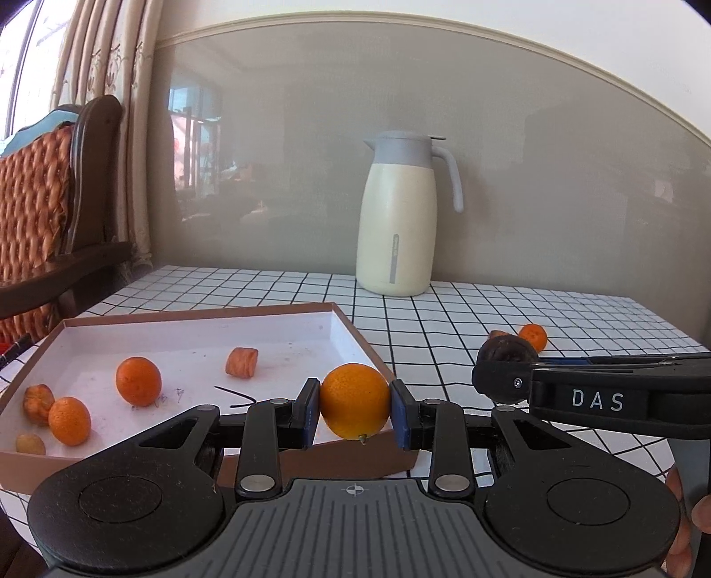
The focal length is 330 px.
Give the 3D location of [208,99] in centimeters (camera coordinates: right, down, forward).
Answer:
(-31.3, -44.3, 55.8)

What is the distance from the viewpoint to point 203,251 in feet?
2.211

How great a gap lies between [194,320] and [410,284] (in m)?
0.342

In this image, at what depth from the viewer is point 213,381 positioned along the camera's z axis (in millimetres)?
289

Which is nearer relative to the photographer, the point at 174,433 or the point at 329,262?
the point at 174,433

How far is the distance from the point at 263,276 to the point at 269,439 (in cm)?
56.2

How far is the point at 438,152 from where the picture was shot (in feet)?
1.620

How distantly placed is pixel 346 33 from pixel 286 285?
0.533 metres

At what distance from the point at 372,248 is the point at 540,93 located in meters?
0.522

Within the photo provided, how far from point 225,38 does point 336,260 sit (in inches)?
22.58

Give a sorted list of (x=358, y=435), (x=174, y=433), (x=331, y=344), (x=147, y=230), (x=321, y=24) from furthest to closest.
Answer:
(x=147, y=230), (x=321, y=24), (x=331, y=344), (x=358, y=435), (x=174, y=433)

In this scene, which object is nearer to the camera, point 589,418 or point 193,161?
point 589,418

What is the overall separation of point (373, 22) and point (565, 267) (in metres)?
0.684

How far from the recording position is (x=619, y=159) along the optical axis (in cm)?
55.2

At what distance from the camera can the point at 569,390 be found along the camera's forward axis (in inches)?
3.91

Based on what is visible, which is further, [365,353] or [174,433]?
[365,353]

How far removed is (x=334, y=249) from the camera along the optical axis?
66.5 centimetres

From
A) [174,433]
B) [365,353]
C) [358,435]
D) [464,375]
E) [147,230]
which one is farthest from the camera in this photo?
[147,230]

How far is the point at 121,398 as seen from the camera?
0.242m

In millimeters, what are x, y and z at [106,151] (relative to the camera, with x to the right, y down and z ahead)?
(-530, -332, 502)

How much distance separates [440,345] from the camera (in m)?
0.395

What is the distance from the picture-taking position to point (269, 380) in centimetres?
30.4

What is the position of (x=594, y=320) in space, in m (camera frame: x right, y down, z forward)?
(0.442, 0.025, 0.498)
